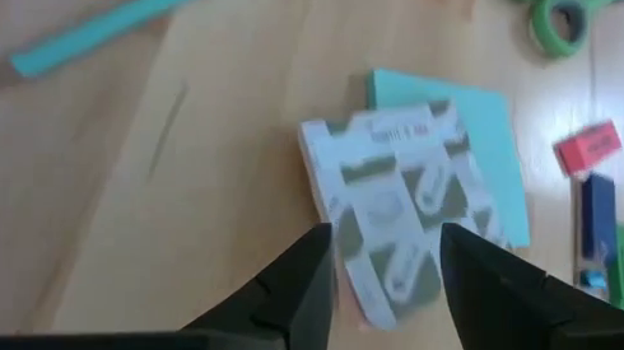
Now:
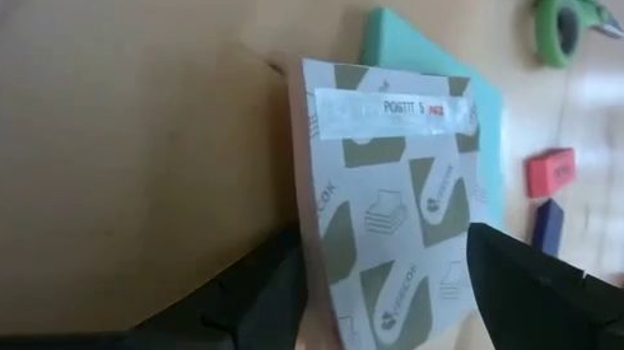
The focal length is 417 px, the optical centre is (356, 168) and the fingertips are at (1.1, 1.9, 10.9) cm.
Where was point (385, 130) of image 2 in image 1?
[375, 155]
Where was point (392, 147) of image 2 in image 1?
[384, 164]
